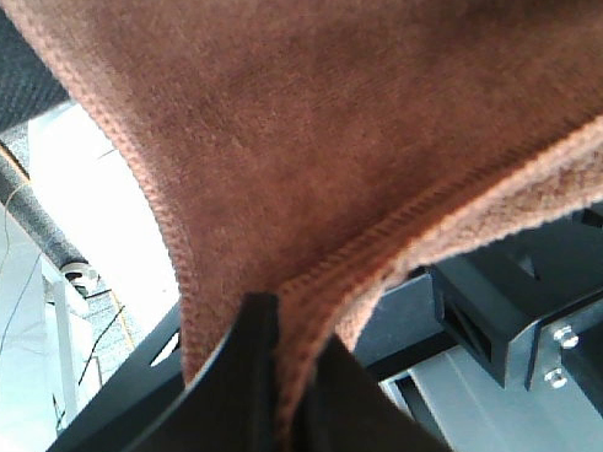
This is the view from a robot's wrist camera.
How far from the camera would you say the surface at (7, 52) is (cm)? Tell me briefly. Maybe 13.0 cm.
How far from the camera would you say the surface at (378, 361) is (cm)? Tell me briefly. Maybe 34.2 cm.
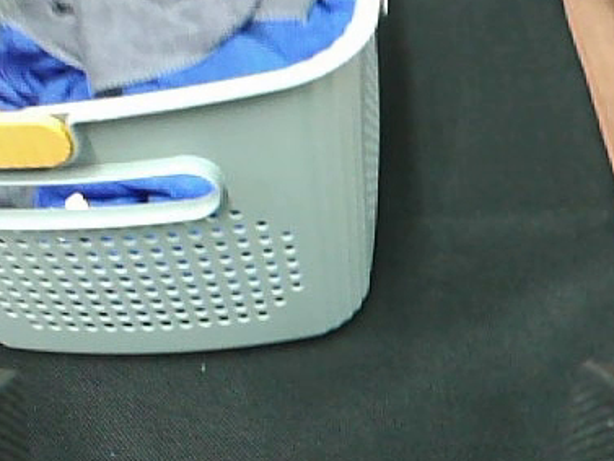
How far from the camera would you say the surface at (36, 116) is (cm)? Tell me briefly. Maybe 28.8 cm.
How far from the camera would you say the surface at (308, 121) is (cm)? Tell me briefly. Maybe 30.9 cm.
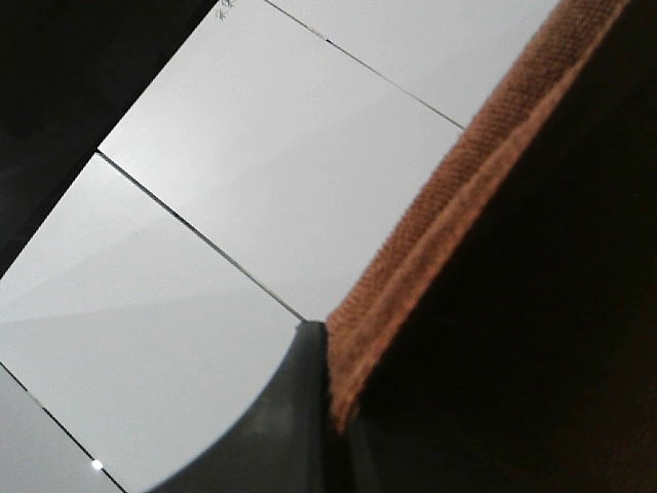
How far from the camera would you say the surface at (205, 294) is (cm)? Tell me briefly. Maybe 71.3 cm.
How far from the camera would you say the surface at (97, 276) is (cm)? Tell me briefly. Maybe 74.9 cm.
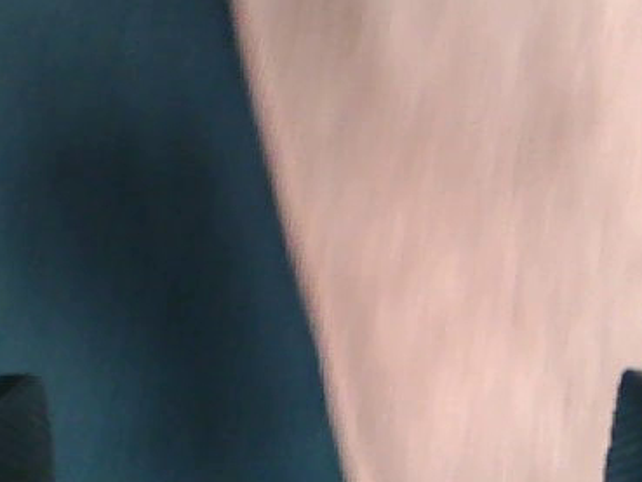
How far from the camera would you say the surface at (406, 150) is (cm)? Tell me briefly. Maybe 20.6 cm.
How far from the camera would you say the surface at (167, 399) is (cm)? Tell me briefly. Maybe 20.8 cm.
